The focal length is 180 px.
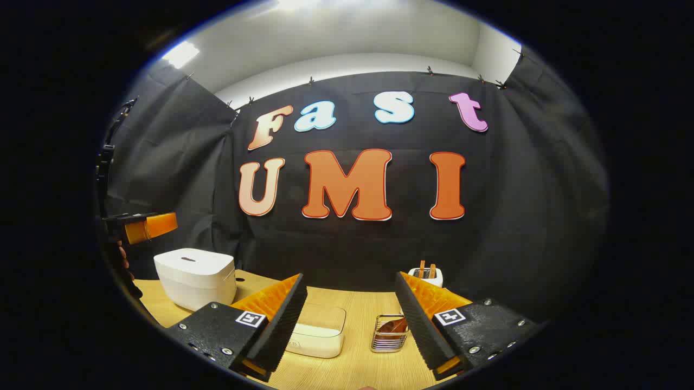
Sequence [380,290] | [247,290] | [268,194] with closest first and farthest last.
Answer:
[247,290]
[380,290]
[268,194]

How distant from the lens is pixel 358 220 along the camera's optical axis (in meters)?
0.624

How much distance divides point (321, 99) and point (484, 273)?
3.989 feet

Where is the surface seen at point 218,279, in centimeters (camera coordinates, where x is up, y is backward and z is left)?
(-22.5, -29.4, 32.2)

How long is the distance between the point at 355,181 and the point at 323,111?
18.41 inches

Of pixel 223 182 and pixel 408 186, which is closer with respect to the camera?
pixel 408 186

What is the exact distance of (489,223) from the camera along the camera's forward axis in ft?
1.734

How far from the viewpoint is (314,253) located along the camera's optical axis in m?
0.657

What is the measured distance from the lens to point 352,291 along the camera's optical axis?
64.2cm

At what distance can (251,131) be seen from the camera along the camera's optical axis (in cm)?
84.6

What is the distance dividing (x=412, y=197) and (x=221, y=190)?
94.6 cm

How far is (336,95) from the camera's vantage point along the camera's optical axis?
2.545ft

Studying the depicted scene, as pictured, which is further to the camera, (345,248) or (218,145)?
(218,145)

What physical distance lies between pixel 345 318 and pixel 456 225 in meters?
0.543

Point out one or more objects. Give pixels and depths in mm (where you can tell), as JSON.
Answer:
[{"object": "wire mesh basket", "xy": [389, 333]}, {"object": "worktop", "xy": [358, 368]}, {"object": "white holder", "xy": [425, 275], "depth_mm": 494}, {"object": "clear-lidded white container", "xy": [317, 336]}, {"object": "rice cooker", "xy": [195, 275]}]

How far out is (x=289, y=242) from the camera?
2.207 ft

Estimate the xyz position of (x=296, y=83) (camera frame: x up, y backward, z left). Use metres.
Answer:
(0.934, -0.930, 0.373)

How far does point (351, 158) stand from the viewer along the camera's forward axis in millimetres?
649
